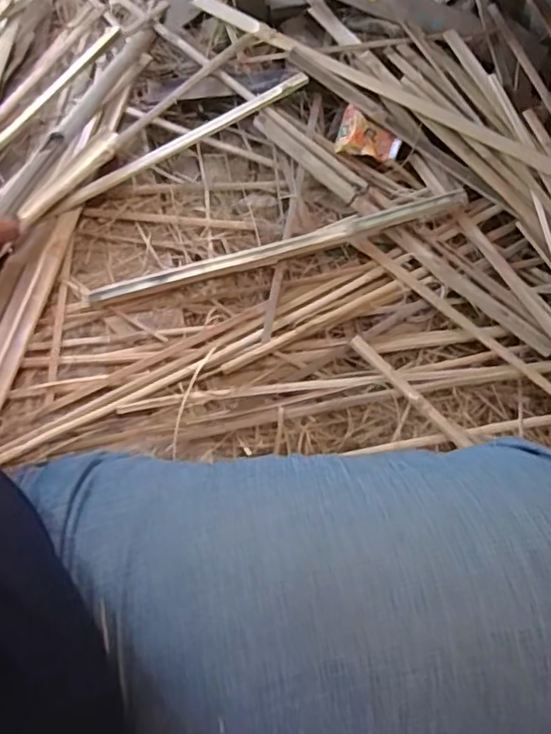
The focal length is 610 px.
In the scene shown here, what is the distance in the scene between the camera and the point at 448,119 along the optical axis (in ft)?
2.523

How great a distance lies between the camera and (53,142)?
682mm

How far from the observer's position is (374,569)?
0.309 meters

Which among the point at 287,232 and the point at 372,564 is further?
the point at 287,232

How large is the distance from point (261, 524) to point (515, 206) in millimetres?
602

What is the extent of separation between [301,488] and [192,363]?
1.450ft

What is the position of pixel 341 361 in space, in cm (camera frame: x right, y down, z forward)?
(8.6, -1.6, 78.2)

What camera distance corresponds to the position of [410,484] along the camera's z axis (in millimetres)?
335

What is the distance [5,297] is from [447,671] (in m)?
0.695

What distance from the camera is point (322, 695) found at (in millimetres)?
310

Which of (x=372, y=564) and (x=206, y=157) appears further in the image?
(x=206, y=157)

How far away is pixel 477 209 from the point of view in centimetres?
78.1

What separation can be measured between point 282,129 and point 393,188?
18.3cm

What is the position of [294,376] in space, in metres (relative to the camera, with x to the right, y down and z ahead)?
(0.027, 0.002, 0.773)

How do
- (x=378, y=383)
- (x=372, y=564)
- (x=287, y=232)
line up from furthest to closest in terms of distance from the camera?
(x=287, y=232) > (x=378, y=383) > (x=372, y=564)

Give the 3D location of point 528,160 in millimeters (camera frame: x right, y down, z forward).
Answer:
(331, -270, 735)

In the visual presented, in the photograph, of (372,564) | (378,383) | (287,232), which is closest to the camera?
(372,564)

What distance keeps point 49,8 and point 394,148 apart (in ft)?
2.055

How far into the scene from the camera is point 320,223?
824 millimetres

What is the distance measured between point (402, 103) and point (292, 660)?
700mm

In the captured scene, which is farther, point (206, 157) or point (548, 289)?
point (206, 157)

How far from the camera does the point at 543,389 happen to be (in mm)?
728

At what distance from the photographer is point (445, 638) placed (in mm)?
292
